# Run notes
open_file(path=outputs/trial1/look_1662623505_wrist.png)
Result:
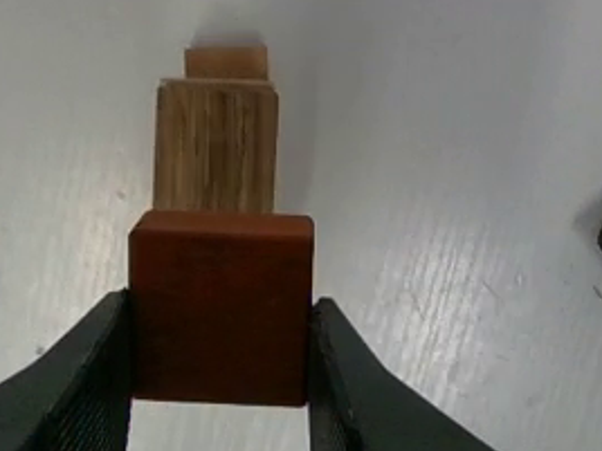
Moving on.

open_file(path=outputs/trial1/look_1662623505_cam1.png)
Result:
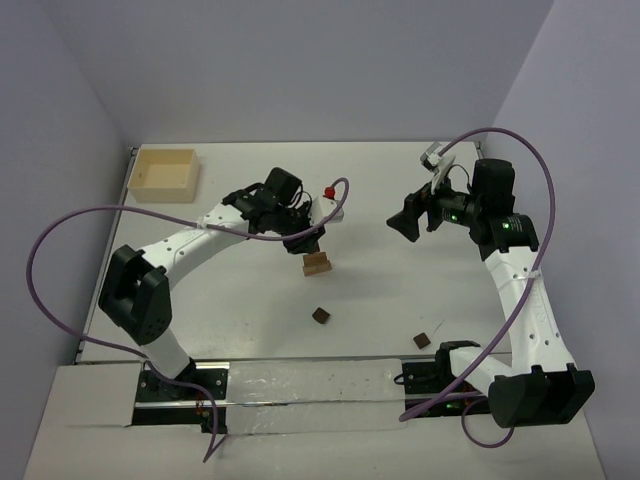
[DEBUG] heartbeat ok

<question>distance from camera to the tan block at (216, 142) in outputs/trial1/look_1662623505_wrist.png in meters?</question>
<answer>0.213</answer>
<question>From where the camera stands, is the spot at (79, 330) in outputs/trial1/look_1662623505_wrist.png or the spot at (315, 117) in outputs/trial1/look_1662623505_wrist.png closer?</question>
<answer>spot at (79, 330) in outputs/trial1/look_1662623505_wrist.png</answer>
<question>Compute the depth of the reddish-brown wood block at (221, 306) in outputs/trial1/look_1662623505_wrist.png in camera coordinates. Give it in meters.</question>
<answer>0.137</answer>
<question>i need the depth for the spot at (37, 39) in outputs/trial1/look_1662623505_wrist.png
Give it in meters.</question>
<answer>0.264</answer>
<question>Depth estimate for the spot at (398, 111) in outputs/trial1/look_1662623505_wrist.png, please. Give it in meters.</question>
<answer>0.273</answer>
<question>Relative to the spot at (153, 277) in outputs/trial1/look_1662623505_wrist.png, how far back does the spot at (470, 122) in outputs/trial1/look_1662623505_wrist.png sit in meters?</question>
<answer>0.139</answer>
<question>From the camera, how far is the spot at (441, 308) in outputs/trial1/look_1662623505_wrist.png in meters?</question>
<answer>0.284</answer>
